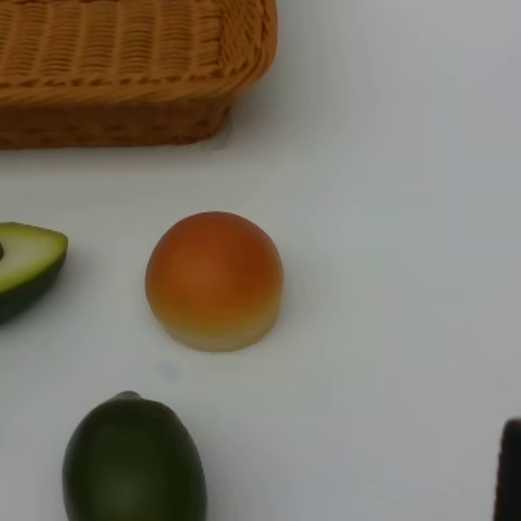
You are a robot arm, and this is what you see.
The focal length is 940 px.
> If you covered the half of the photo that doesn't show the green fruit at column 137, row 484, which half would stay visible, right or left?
left
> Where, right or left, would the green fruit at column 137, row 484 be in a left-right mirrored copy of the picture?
right
